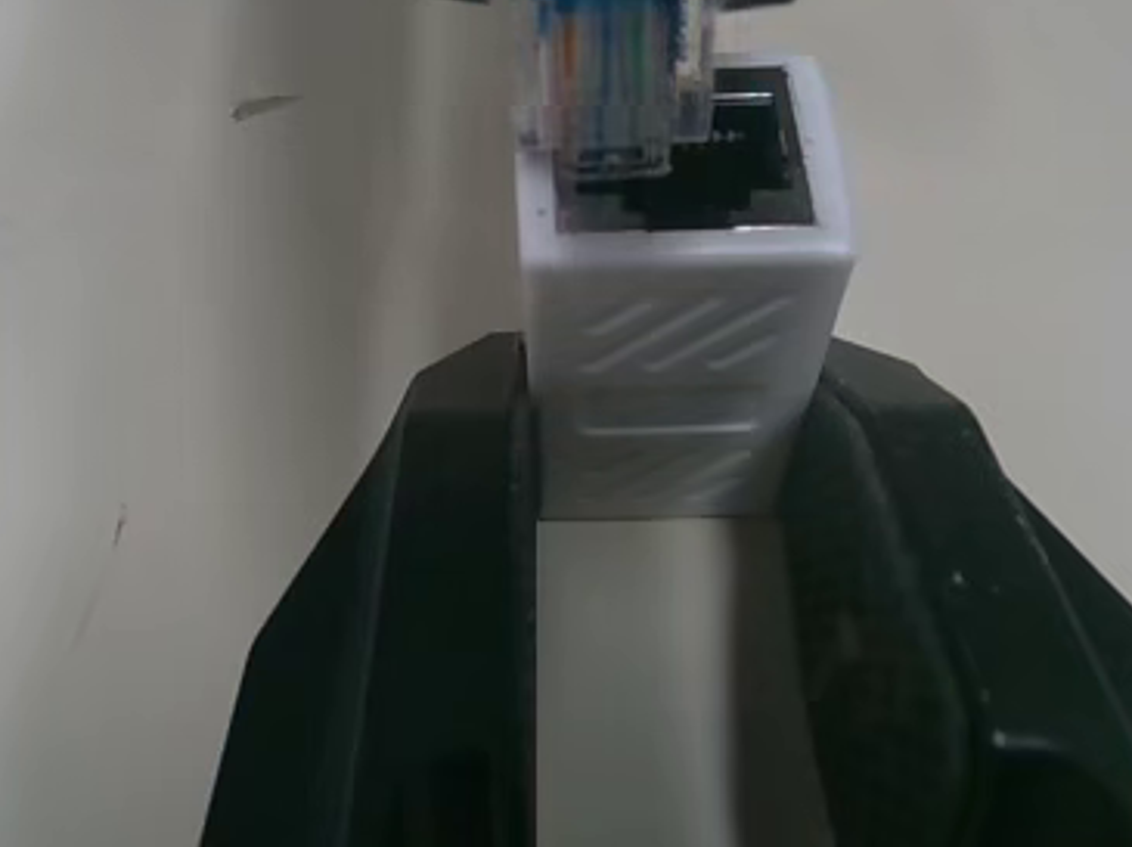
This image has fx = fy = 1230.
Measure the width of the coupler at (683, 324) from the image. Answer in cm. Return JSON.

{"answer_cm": 2.0}

